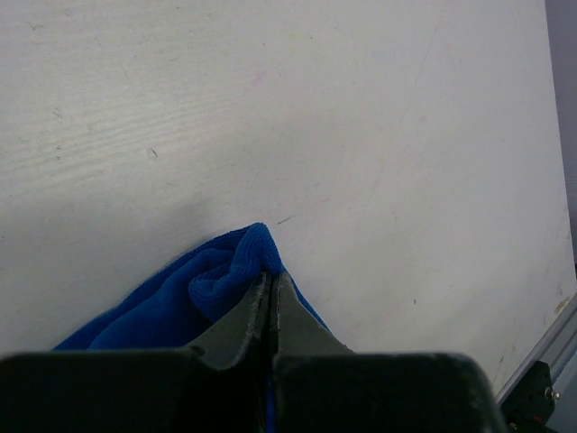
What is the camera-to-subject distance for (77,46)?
0.495ft

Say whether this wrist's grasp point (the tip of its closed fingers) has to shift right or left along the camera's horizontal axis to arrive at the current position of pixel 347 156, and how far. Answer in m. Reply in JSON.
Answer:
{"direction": "right", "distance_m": 0.044}

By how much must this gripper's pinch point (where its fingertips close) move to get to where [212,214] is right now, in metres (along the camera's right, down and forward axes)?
(-0.036, -0.027, 0.039)

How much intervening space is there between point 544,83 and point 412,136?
0.245m

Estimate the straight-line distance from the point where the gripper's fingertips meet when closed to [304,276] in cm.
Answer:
7.6

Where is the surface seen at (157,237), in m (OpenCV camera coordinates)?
(-0.067, 0.009, 0.172)

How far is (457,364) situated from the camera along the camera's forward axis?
33mm

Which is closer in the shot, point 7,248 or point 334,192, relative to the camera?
point 7,248

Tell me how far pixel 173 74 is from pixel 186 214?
70 millimetres

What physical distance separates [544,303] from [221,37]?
45.7cm

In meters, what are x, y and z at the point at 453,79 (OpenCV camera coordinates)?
(0.137, -0.120, 0.300)

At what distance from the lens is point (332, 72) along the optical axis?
0.227m

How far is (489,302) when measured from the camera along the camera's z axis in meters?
0.349

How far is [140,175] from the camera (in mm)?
167

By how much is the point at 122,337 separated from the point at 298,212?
11.6 centimetres

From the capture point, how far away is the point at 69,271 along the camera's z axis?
15.3 cm

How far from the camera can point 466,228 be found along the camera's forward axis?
32.0cm

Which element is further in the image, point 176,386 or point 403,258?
point 403,258

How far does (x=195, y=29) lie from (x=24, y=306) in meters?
0.150

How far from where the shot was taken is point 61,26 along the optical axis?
0.147 metres

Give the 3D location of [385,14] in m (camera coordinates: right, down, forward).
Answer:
(0.066, -0.148, 0.251)

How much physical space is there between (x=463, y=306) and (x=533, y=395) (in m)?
0.169

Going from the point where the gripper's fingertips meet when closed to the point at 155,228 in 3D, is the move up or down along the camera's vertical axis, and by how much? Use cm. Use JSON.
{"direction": "up", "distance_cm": 2.0}

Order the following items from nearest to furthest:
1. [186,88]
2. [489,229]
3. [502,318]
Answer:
[186,88], [489,229], [502,318]

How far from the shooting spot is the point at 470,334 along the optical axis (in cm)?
33.1

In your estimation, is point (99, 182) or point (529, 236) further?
point (529, 236)

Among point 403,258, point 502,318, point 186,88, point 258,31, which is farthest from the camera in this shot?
point 502,318
